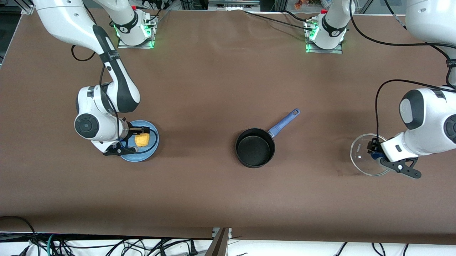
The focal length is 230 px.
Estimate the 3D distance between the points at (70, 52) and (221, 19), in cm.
84.0
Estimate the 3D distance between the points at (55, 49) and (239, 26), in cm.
100.7
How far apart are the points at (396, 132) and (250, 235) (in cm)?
83.6
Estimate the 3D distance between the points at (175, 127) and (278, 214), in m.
0.607
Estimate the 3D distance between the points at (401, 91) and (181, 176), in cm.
116.2
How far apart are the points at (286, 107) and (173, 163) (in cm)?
60.5
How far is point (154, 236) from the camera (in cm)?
95.9
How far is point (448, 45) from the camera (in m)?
0.603
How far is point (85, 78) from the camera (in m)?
1.195
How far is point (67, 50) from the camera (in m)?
1.254
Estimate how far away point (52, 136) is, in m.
1.099
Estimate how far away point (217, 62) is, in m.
1.215
